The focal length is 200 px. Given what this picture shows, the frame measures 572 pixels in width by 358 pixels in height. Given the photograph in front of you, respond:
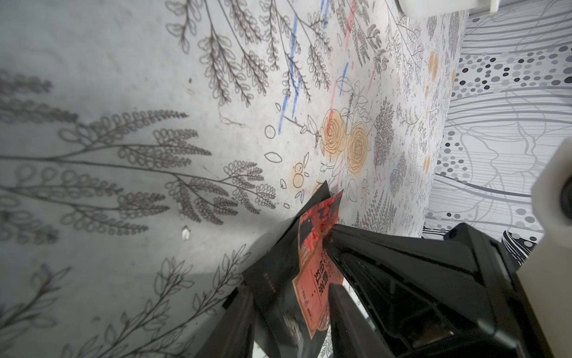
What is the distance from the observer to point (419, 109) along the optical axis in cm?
29.4

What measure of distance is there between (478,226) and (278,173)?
67.1cm

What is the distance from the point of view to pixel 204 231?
0.250 feet

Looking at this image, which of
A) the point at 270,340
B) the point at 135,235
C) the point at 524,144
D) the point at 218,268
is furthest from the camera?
the point at 524,144

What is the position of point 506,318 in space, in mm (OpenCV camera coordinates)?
(99, 59, 91)

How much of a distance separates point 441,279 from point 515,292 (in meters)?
0.04

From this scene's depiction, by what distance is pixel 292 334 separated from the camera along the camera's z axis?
106 mm

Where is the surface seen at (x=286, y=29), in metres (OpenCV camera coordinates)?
(-0.001, -0.063, 0.090)

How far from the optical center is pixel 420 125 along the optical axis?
320 millimetres

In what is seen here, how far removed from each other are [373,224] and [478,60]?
2.169 ft

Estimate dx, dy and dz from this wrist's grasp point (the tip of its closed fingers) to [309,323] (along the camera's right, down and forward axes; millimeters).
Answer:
(11, 25, 19)

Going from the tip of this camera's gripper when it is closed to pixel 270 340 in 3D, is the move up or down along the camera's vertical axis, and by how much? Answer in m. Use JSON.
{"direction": "down", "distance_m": 0.027}

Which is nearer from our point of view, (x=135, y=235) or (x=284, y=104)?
(x=135, y=235)

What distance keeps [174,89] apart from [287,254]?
86mm

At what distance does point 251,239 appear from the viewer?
0.311 feet

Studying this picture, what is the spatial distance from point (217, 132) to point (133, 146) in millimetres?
26

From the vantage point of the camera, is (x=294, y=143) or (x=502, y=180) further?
(x=502, y=180)

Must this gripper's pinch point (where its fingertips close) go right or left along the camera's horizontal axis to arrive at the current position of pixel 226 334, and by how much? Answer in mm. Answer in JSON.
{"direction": "left", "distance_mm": 20}

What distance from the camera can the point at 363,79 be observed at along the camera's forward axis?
0.497 feet

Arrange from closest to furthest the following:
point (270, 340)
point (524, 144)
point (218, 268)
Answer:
point (218, 268)
point (270, 340)
point (524, 144)

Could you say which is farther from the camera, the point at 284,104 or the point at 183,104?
the point at 284,104

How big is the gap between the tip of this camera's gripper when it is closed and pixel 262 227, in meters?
0.03

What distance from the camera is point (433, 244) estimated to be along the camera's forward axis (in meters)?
0.12

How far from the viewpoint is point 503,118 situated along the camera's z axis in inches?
20.49

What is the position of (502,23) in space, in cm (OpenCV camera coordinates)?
(57.2, -39.5, 54.0)

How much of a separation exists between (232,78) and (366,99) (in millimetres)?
122

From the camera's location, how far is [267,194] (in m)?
0.10
